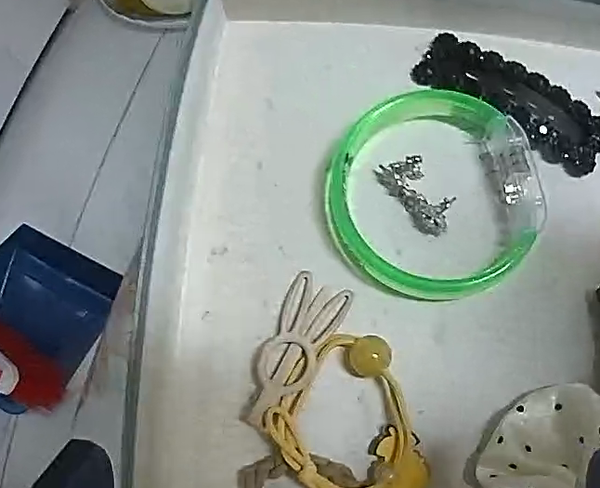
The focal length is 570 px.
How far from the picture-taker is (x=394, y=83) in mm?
219

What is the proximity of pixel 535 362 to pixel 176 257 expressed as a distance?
0.431ft

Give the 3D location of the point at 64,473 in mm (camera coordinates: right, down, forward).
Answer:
(-42, 39, 88)

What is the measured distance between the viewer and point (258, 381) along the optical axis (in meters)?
0.192

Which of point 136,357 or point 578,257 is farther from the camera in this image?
point 578,257

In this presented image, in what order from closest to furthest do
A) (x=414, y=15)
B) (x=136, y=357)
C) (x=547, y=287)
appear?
(x=136, y=357) → (x=547, y=287) → (x=414, y=15)

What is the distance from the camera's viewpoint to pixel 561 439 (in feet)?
0.552

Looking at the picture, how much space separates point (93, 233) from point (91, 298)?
4.01 inches

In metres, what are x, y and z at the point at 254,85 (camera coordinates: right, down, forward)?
(-0.019, -0.063, 0.224)

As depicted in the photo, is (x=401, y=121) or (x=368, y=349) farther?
(x=401, y=121)

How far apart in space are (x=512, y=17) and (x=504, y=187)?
7.7cm

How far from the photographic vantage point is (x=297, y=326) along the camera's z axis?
195 millimetres

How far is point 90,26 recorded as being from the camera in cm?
94.6

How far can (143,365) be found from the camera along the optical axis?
0.558ft

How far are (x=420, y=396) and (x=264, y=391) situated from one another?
0.053 metres

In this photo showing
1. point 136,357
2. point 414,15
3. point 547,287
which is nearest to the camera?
point 136,357

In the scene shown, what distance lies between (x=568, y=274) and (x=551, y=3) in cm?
10.9

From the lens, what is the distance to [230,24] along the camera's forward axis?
23.5 centimetres

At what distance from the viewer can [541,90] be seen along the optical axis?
0.669 feet

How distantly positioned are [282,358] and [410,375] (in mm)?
44

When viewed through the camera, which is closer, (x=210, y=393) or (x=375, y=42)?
(x=210, y=393)

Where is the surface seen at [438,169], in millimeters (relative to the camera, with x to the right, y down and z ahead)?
(51, -28, 205)

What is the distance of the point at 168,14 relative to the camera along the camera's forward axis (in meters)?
0.896
